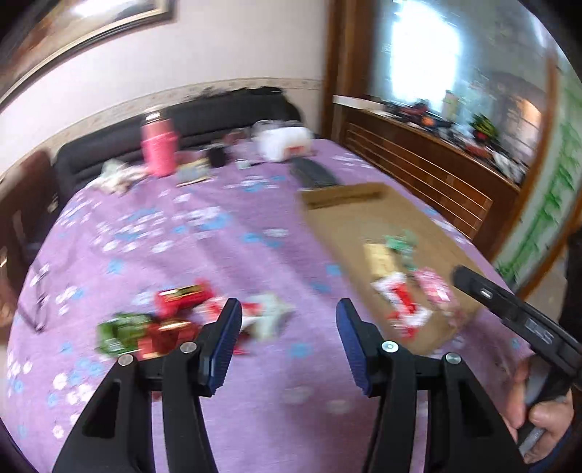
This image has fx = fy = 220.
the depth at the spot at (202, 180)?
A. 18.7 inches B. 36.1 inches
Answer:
A
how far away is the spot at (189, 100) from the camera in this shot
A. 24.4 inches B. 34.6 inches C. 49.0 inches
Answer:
C
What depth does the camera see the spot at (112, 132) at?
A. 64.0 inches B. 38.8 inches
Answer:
B
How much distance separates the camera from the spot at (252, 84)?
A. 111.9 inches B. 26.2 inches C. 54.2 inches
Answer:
C
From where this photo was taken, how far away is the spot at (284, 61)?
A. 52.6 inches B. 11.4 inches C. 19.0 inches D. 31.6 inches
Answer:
A
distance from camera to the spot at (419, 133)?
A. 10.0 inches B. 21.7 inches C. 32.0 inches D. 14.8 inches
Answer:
C
